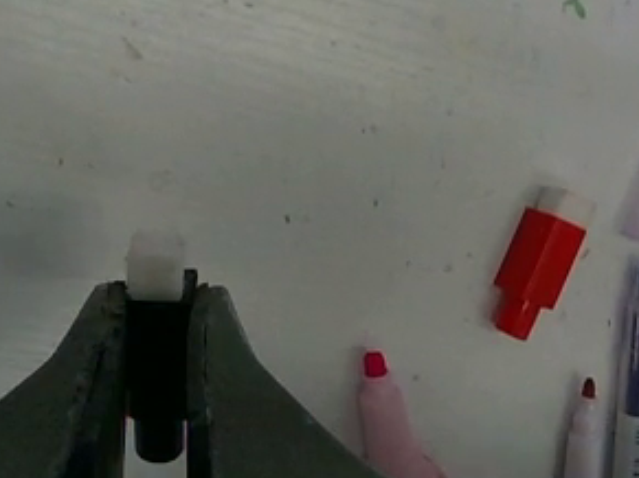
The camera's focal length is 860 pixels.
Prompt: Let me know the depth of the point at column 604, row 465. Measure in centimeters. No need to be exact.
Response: 27cm

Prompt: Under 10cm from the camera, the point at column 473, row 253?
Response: no

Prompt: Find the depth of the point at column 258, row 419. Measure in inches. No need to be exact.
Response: 4in

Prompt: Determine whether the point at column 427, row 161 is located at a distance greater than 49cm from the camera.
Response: no

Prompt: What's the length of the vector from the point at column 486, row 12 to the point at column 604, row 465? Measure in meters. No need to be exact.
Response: 0.14m

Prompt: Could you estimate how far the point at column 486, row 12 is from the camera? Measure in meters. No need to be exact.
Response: 0.22m

